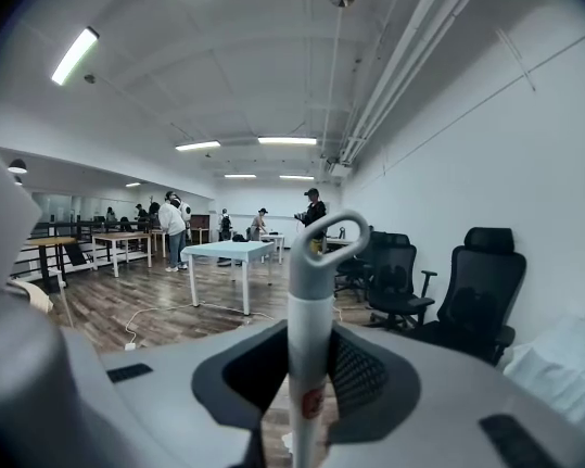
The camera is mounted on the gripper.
In terms of distance to the camera, which is greater: the surface at 242,260 or the surface at 395,302?
Answer: the surface at 242,260
The surface at 423,204 vs the surface at 432,274: is the first one farther from the camera? True or false?
Answer: true
Not the pixel distance, the real one: how far is the surface at 423,204 from the surface at 242,260?
Answer: approximately 7 feet
depth from camera for the surface at 418,279
Answer: approximately 5 feet
Distance between the surface at 418,279 and the surface at 395,302 please
Answer: approximately 2 feet
